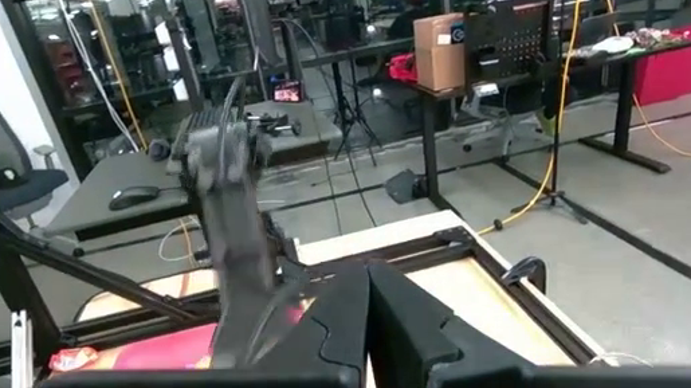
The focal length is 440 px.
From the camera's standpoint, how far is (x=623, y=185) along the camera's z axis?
8.776ft

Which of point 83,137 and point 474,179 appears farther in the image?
point 83,137

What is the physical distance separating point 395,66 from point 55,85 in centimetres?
253.5

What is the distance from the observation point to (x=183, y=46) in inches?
79.15

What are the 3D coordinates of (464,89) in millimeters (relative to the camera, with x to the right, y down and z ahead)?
(635, -558, 2358)

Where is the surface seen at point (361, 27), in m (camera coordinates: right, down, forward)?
(0.127, -1.345, 3.552)

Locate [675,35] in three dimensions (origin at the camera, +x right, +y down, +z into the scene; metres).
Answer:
(1.866, -0.896, 2.536)

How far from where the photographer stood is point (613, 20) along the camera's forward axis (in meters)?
2.736

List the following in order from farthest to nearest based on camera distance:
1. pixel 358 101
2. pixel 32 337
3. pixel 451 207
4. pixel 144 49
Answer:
pixel 358 101
pixel 144 49
pixel 451 207
pixel 32 337

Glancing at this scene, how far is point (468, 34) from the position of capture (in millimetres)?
2252

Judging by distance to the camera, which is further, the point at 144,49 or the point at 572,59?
the point at 144,49

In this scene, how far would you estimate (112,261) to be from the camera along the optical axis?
2720 mm

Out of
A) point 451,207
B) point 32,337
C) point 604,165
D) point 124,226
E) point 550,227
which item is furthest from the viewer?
point 604,165

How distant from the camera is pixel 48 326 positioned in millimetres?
659

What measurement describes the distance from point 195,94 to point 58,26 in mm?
1825

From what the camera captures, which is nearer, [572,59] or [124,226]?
[124,226]

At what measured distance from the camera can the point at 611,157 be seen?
308.4cm

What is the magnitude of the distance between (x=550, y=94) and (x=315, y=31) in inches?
72.30

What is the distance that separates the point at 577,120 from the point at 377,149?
1723 millimetres

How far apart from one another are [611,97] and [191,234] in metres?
3.851

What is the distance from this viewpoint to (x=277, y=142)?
1.140m

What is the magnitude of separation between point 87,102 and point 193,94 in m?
1.733

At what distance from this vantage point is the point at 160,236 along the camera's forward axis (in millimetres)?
2939
